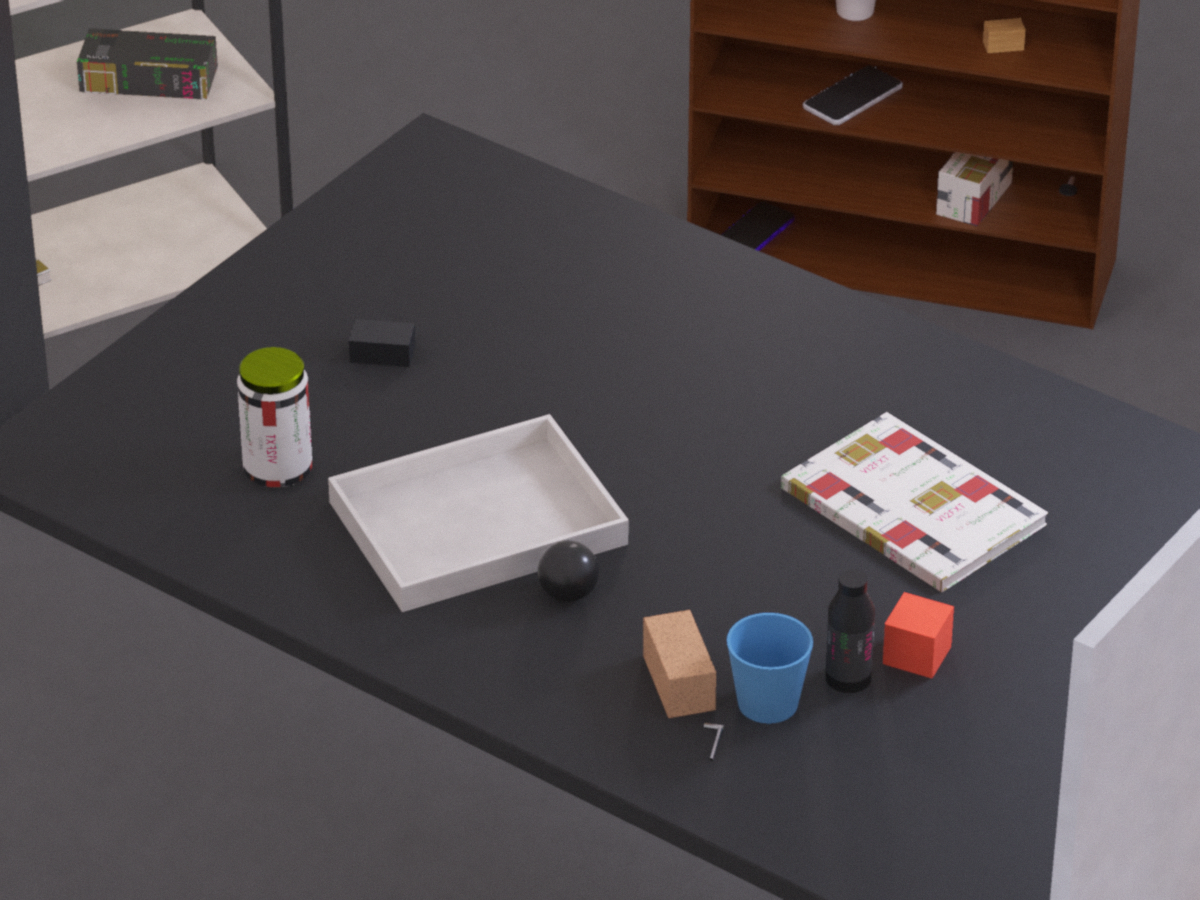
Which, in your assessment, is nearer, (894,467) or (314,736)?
(894,467)

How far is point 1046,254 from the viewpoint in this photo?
6609mm

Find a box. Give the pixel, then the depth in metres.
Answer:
[679,664], 4.437 metres

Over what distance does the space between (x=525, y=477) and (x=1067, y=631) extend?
64.3 cm

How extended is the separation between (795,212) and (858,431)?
6.316ft

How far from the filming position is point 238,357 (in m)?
4.945

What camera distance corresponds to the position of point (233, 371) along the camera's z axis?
4.924 metres

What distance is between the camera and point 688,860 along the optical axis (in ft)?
18.230

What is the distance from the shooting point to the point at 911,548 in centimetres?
464.4

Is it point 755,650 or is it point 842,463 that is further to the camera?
point 842,463

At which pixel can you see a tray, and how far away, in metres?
(475, 511), 4.717 metres

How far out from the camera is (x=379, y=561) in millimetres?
4616

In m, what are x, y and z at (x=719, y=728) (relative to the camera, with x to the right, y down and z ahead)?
(0.125, 0.292, 4.434)

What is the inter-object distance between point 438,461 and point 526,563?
204 mm

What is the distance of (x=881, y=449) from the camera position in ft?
15.685

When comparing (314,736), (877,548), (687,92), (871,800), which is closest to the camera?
(871,800)

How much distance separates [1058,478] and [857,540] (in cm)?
25.6

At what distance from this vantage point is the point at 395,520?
4.705 metres

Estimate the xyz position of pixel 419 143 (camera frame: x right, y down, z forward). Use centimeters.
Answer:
(-22.6, -38.3, 529.1)
